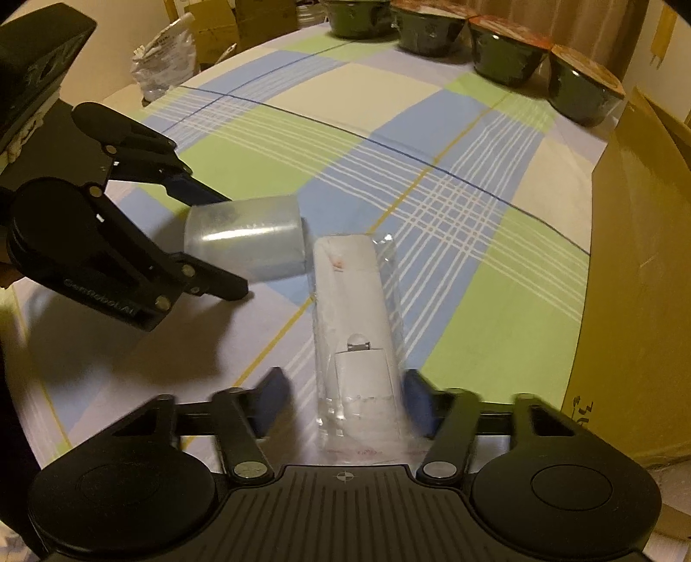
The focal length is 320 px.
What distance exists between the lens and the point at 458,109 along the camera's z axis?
31.4cm

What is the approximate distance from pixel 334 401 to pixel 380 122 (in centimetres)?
27.7

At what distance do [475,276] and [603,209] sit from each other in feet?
0.505

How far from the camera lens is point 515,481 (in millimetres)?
49

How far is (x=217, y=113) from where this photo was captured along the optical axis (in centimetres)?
31.4

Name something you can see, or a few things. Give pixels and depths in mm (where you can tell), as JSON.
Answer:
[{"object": "clear plastic wrapper", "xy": [354, 320]}, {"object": "plastic bag", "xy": [169, 56], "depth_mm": 767}, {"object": "cardboard box", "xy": [638, 259]}]

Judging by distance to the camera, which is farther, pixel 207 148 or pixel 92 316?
pixel 207 148

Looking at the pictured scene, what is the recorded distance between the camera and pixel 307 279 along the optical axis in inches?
7.81

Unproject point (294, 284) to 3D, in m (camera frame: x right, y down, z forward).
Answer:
(-0.030, -0.009, 0.197)

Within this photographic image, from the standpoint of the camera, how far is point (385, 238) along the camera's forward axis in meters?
0.216

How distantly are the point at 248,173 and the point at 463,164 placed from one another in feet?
0.620

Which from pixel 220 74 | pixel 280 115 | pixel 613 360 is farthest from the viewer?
pixel 220 74

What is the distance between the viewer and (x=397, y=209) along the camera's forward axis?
230 millimetres

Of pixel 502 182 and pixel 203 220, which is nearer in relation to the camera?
pixel 203 220

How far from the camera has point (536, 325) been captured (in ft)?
0.599

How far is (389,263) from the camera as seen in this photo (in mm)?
204

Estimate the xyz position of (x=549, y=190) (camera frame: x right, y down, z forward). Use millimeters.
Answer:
(193, -102, 249)

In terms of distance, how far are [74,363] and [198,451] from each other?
0.415ft
